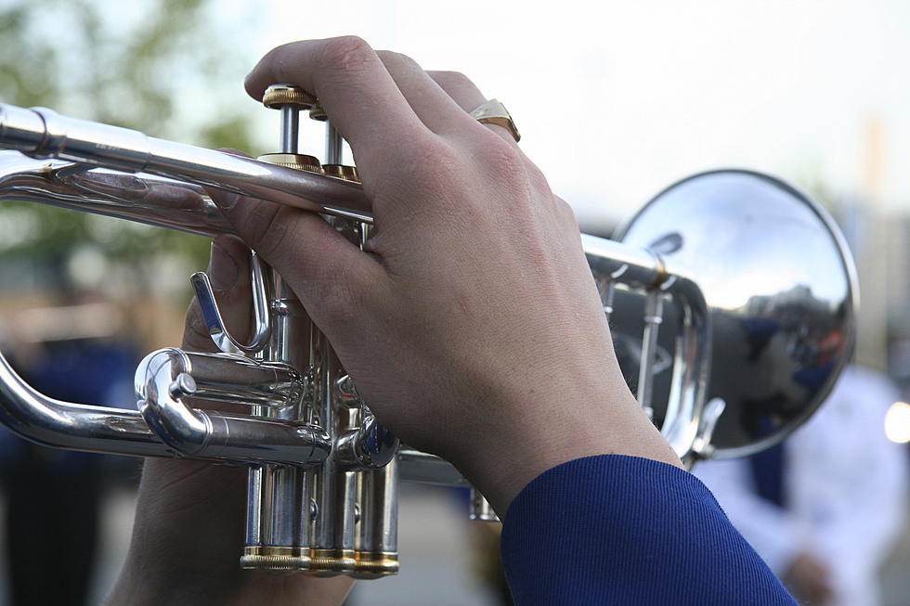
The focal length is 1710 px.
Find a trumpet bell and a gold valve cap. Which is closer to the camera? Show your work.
Trumpet bell: pixel (756, 295), depth ≈ 78.2 cm
Gold valve cap: pixel (275, 558), depth ≈ 56.6 cm
Compare the depths: 56.6 < 78.2
Closer: gold valve cap
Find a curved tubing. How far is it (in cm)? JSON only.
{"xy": [214, 424], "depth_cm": 53.7}
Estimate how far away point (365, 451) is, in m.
0.568
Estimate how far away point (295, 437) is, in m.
0.562
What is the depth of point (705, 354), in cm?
75.6
